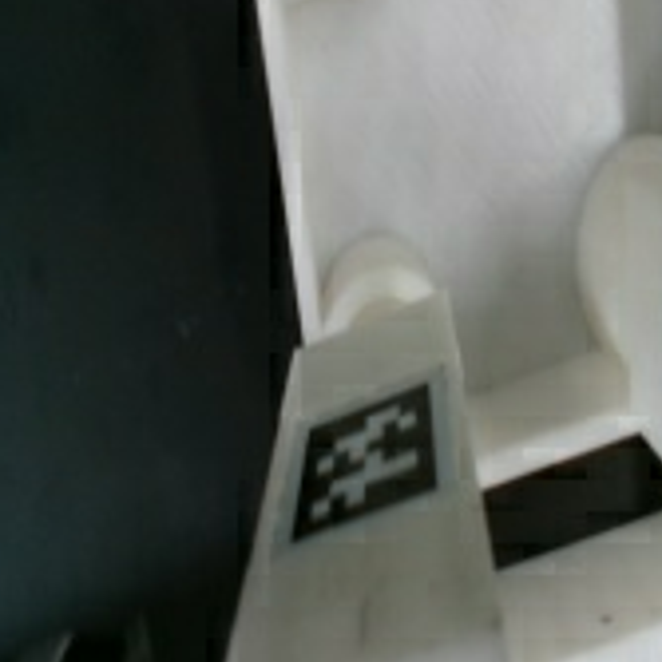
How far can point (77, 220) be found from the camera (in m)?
0.157

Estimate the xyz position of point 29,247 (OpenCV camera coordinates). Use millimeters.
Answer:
(-73, -11, 158)

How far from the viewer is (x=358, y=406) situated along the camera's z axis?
10.0 cm

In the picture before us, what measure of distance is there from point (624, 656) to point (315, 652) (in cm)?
10.6

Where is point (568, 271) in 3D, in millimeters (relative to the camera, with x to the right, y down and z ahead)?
(61, -9, 157)

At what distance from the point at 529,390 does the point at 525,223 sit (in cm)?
2.4

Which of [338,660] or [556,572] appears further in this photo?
[556,572]

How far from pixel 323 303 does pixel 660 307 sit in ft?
0.231

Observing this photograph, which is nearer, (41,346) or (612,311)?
(612,311)

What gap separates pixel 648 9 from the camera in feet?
0.487

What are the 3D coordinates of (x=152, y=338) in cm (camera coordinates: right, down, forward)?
(-4.5, 0.1, 16.1)

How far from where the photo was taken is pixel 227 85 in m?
0.153

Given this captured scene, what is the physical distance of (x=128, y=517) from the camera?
168 mm

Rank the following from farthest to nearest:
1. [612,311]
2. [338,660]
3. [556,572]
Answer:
1. [556,572]
2. [612,311]
3. [338,660]

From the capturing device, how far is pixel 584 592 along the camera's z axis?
152 millimetres

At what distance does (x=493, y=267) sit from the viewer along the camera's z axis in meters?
0.157

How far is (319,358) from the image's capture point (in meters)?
0.116

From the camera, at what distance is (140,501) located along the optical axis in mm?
167

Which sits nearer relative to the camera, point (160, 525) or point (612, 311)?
point (612, 311)

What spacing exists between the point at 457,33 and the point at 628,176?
0.043 m

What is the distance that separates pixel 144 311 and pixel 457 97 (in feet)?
0.273

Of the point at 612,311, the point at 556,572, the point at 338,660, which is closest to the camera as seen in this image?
the point at 338,660

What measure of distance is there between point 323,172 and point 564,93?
6.0 centimetres
